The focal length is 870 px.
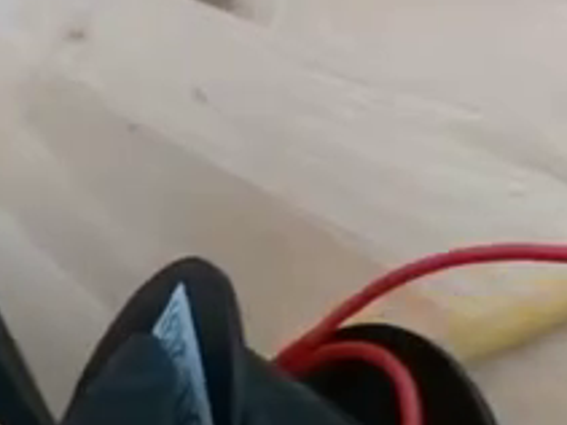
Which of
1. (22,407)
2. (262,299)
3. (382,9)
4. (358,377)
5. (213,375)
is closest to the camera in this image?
(213,375)

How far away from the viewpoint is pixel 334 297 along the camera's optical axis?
0.178m

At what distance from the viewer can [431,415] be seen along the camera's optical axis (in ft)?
0.490

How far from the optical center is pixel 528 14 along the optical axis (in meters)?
0.218

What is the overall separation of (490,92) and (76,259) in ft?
0.330

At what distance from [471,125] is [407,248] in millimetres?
35

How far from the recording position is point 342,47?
229mm

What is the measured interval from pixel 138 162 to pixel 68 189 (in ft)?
0.064

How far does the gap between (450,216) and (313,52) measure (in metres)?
0.067

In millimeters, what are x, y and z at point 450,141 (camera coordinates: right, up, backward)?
(34, 15, -198)

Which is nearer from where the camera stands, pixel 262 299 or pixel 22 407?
pixel 22 407

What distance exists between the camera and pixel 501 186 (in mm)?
186

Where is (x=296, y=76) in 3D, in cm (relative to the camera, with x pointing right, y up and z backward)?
(0.2, 3.4, -22.6)

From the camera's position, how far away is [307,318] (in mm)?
176

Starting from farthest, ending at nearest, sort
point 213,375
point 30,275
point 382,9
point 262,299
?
point 382,9
point 30,275
point 262,299
point 213,375

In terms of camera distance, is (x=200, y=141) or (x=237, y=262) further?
(x=200, y=141)

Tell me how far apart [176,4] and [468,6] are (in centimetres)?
8.6

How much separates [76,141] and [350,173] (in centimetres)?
7.9

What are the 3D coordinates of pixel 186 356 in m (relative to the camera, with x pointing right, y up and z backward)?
(-0.011, -0.016, -0.097)

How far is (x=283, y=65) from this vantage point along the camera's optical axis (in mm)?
230

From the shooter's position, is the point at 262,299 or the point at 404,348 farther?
the point at 262,299

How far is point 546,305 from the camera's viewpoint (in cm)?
16.5

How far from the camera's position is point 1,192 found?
0.227 meters
